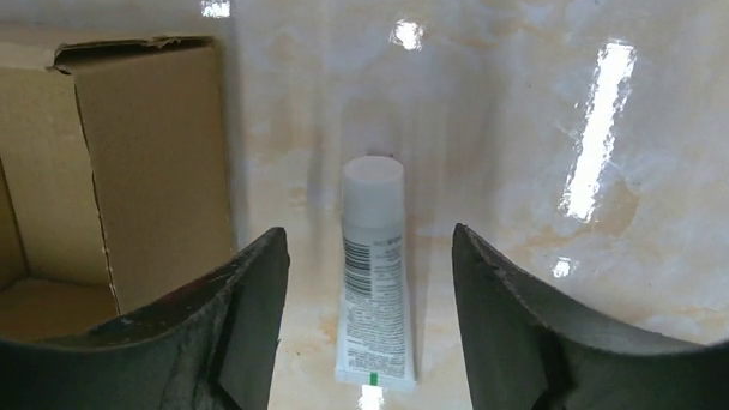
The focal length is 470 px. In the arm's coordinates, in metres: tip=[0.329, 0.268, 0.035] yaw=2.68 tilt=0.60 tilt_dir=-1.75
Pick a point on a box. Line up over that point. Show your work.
Box: pixel (144, 158)
Going straight down, the gripper lands at: (372, 236)
Error right in the picture ≈ -0.055 m
Error up in the picture ≈ 0.031 m
Picture right, in the arm's axes = (cos(yaw), sin(yaw)) = (cos(2.68), sin(2.68)) = (-0.895, 0.445)
Picture up, in the arm's axes = (-sin(yaw), cos(yaw)) = (-0.445, -0.895)
Move = error right * picture right + error up * picture up = -0.055 * (-0.895, 0.445) + 0.031 * (-0.445, -0.895) = (0.035, -0.052) m
New position = tip + move = (0.329, 0.268) + (0.035, -0.052) = (0.364, 0.216) m
Distance to move = sqrt(0.035^2 + (-0.052)^2) = 0.063 m
Lined up before moving (within 0.02 m)? 0.063 >= 0.02, so no
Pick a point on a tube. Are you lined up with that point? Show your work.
Tube: pixel (377, 272)
Going straight down, the gripper lands at: (372, 236)
Error right in the picture ≈ 0.000 m
Error up in the picture ≈ -0.017 m
Picture right, in the arm's axes = (cos(yaw), sin(yaw)) = (cos(2.68), sin(2.68)) = (-0.895, 0.445)
Picture up, in the arm's axes = (-sin(yaw), cos(yaw)) = (-0.445, -0.895)
Move = error right * picture right + error up * picture up = 0.000 * (-0.895, 0.445) + (-0.017) * (-0.445, -0.895) = (0.008, 0.015) m
New position = tip + move = (0.329, 0.268) + (0.008, 0.015) = (0.337, 0.283) m
Distance to move = sqrt(0.008^2 + 0.015^2) = 0.017 m
Lined up (within 0.02 m)? 0.017 < 0.02, so yes
